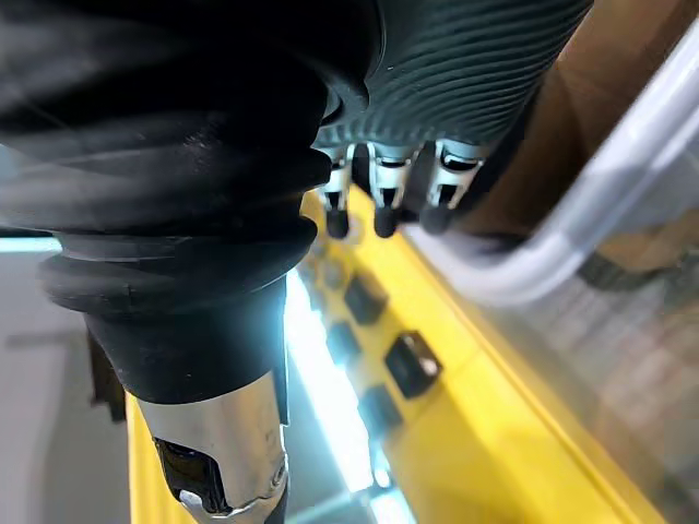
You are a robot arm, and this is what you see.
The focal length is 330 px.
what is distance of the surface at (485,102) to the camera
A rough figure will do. 89 mm
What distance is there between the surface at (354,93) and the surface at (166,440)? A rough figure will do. 85 mm
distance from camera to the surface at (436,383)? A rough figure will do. 587 mm
